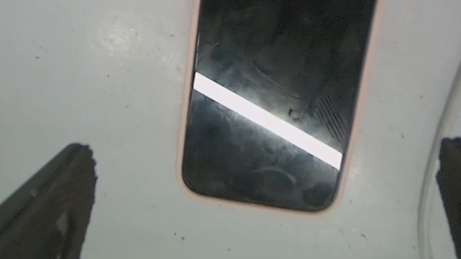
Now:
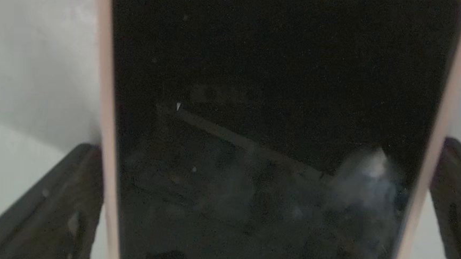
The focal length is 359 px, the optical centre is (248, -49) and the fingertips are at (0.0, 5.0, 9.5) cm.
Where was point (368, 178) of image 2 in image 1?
out of view
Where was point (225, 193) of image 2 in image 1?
[265, 3]
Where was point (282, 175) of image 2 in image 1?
out of view
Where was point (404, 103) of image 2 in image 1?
out of view
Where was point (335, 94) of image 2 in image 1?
out of view
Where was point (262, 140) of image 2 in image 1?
out of view
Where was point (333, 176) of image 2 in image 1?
out of view
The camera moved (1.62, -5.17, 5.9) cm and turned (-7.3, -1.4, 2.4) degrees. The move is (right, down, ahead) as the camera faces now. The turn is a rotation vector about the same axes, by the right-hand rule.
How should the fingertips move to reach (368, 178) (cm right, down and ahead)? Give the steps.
Match in image 1: out of view, so can't triangulate
Depth ≈ 8.4 cm
Right of the camera ≈ 2.8 cm
Down from the camera ≈ 5.0 cm
From the fingertips = (right, down, depth) - fingertips = (2.8, 5.0, 8.4) - (0.0, 5.0, 9.5) = (2.8, 0.0, -1.1) cm
Is that point where the fingertips would close? maybe
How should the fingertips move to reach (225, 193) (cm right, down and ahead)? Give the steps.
Match in image 1: (265, 3)
Lens distortion: small
With the camera's turn undone = (265, 3) rotated by (7.3, 1.4, -2.4) degrees = (275, -44)
Parallax in y = -44 - 193 = -237 px
Pixels from centre = -44 - (-49) = 5 px
Depth = (focal length × move down - pixels from centre × move ahead) / parallax = (359 × (-5.17) - 5 × 5.9) / (-237) = (-1856.03 - 29.5) / (-237) = -1885.53 / (-237) = 8.0 cm
Right of the camera ≈ -0.5 cm
Down from the camera ≈ 5.1 cm
From the fingertips = (right, down, depth) - fingertips = (-0.5, 5.1, 8.0) - (0.0, 5.0, 9.5) = (-0.5, 0.1, -1.5) cm
Is that point where the fingertips would close? yes
